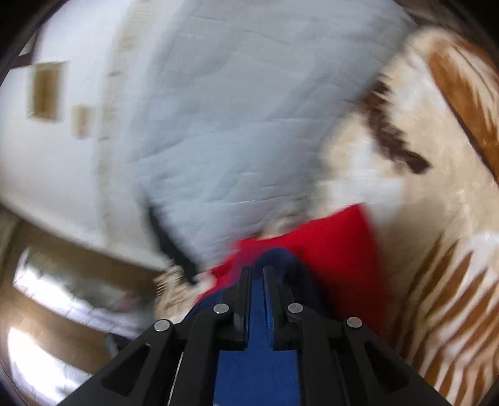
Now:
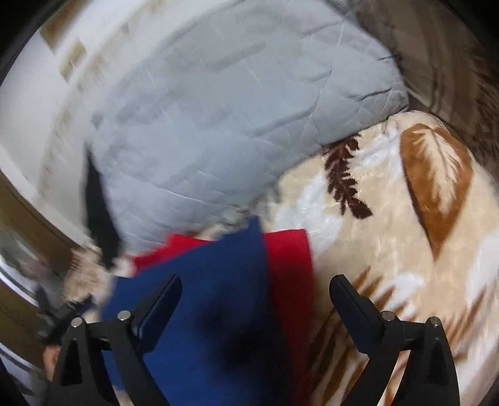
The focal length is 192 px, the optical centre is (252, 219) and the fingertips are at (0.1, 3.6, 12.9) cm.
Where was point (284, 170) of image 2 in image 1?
[320, 141]
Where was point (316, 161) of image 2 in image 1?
[350, 121]
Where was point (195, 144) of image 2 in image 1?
[227, 149]
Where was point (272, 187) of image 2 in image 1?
[319, 165]
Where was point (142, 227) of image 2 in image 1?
[210, 240]
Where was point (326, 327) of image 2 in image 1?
[405, 311]
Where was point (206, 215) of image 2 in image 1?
[264, 212]
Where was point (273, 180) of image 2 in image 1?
[314, 156]
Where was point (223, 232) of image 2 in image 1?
[290, 224]
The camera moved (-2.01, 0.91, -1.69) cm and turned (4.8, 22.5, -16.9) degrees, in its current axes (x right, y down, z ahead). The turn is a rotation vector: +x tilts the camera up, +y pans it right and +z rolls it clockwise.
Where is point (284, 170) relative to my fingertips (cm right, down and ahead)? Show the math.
Same point in image 1: (320, 141)
Lens distortion: too large to triangulate
Estimated depth ≈ 25.2 cm
Right of the camera ≈ 4.4 cm
Down from the camera ≈ -6.7 cm
From the fingertips = (right, down, depth) - fingertips = (4.4, -6.7, 25.2) - (0.1, 3.6, 12.9) = (4.3, -10.3, 12.3) cm
Between the fingers? no
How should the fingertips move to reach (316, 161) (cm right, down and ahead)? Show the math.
Same point in image 1: (350, 121)
Lens distortion: too large to triangulate
Estimated depth ≈ 22.8 cm
Right of the camera ≈ 8.2 cm
Down from the camera ≈ -7.3 cm
From the fingertips = (right, down, depth) - fingertips = (8.2, -7.3, 22.8) - (0.1, 3.6, 12.9) = (8.1, -10.9, 9.9) cm
Between the fingers? no
